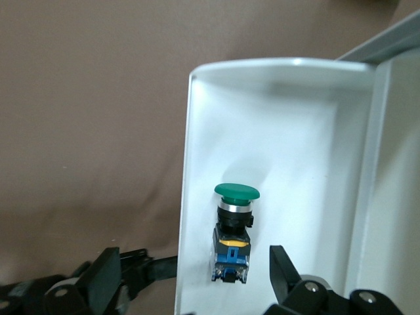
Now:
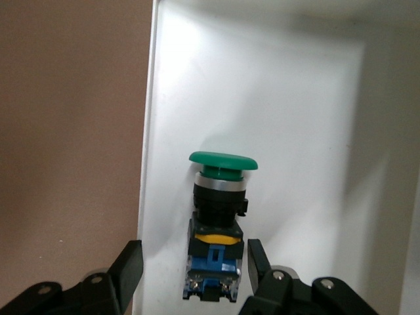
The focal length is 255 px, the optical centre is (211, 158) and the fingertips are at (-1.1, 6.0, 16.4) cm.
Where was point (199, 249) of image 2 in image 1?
[222, 249]
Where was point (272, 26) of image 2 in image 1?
[270, 93]
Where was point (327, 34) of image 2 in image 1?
[310, 97]
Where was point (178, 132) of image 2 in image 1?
[206, 168]
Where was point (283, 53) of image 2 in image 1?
[279, 111]
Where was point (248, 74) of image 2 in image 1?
[254, 127]
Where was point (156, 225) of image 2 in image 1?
[191, 231]
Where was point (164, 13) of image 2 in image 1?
[195, 87]
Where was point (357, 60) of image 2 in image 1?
[331, 115]
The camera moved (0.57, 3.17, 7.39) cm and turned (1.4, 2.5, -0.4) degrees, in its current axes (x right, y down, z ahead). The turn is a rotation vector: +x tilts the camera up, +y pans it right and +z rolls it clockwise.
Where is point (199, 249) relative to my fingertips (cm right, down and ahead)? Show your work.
In image 1: (222, 249)
Lens distortion: small
With the camera's turn undone = (222, 249) rotated by (-1.4, -2.5, 0.4) degrees = (210, 256)
Disparity in x = 210 - 199 = 11 px
Pixels from centre = 210 - 211 = -1 px
Depth = (focal length * move right - pixels from centre * move ahead) / disparity = (255 * 0.57 - (-1) * 7.39) / 11 = (145.35 - (-7.39)) / 11 = 152.74 / 11 = 13.9 cm
Right of the camera = (x - centre x) * depth / focal length = (199 - 211) * 13.9 / 255 = -0.7 cm
Down from the camera = (y - centre y) * depth / focal length = (249 - 158) * 13.9 / 255 = 5.0 cm
Offset = (right, down, depth) - fingertips = (-0.7, 5.0, 13.9) - (-1.1, 6.0, 16.4) = (0.4, -1.0, -2.5) cm
Is that point where the fingertips would close? maybe
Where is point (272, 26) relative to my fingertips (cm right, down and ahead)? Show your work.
In image 1: (270, 93)
Lens distortion: small
With the camera's turn undone = (270, 93) rotated by (-1.4, -2.5, 0.4) degrees = (259, 101)
Disparity in y = 101 - 26 = 75 px
Pixels from centre = 101 - 158 = -57 px
Depth = (focal length * move down - pixels from centre * move ahead) / disparity = (255 * 3.17 - (-57) * 7.39) / 75 = (808.35 - (-421.23)) / 75 = 1229.58 / 75 = 16.4 cm
Right of the camera = (x - centre x) * depth / focal length = (272 - 211) * 16.4 / 255 = 3.9 cm
Down from the camera = (y - centre y) * depth / focal length = (26 - 158) * 16.4 / 255 = -8.5 cm
Offset = (right, down, depth) - fingertips = (3.9, -8.5, 16.4) - (-1.1, 6.0, 16.4) = (5.0, -14.5, 0.0) cm
Is that point where the fingertips would close? no
